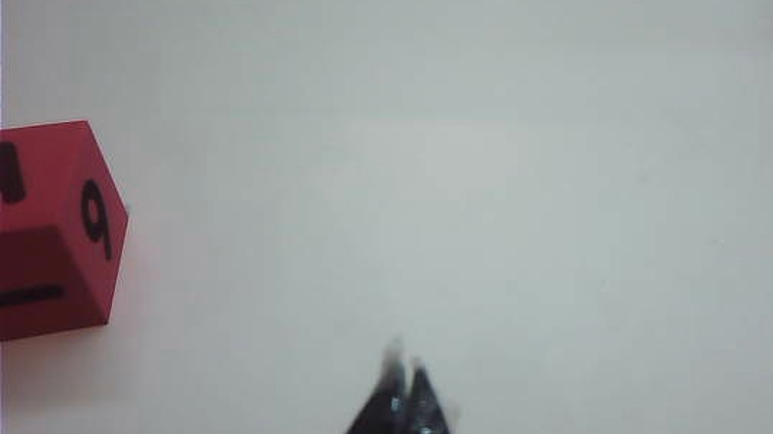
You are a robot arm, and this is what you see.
The distance from the camera to the block at (x=62, y=209) is 20.0 centimetres.
Taken left-right from the claw, the block at (x=62, y=209) is located 11.7 centimetres to the left.
